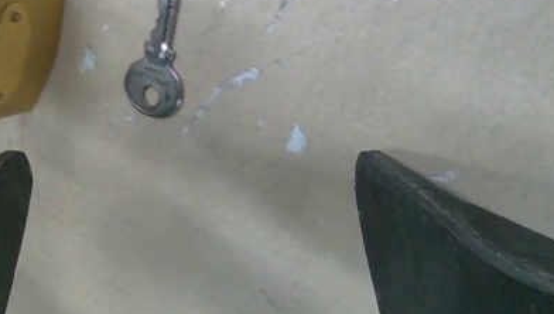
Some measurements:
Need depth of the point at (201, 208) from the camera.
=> 18.1 cm
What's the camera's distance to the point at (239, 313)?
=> 18.4 cm
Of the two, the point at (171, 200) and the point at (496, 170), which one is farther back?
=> the point at (171, 200)
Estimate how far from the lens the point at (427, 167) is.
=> 15.3 cm
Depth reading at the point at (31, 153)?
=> 20.4 cm
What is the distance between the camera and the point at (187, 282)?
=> 18.9 cm
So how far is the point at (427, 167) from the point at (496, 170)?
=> 1.5 cm
